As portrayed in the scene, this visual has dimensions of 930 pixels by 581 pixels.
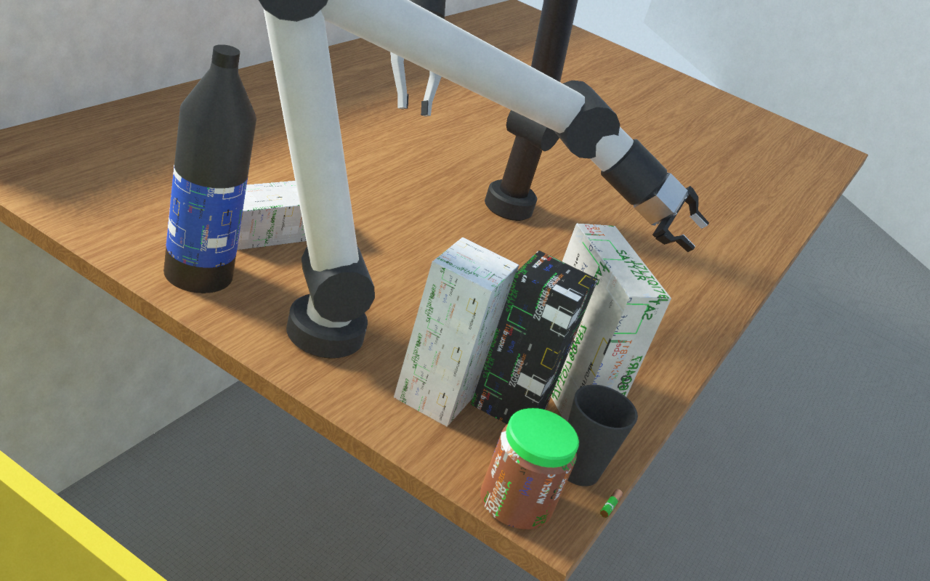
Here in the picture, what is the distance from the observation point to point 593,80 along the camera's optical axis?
2.295m

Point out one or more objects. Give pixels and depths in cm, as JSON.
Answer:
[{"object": "cup", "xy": [597, 435], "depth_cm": 104.9}]

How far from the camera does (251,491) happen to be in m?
2.122

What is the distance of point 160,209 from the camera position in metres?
1.353

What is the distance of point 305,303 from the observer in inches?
47.16

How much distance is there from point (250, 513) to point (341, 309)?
108.2 centimetres

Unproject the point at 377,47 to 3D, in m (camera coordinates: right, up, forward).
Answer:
(-0.193, 0.535, 2.102)

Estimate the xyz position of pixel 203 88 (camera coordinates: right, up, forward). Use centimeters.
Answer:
(-29.9, 23.0, 109.1)

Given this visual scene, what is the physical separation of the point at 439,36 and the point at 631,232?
0.737 meters

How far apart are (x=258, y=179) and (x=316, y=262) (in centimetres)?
42.6

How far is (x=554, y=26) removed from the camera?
140.0 cm

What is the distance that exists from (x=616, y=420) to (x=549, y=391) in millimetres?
98

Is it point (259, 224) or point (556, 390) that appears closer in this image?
point (556, 390)

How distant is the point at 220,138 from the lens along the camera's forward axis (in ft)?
3.608

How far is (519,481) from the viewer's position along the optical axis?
98.2cm

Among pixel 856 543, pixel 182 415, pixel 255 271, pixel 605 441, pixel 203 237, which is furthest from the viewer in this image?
pixel 856 543

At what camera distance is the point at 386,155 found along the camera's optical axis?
1.678m

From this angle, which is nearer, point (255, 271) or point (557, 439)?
point (557, 439)
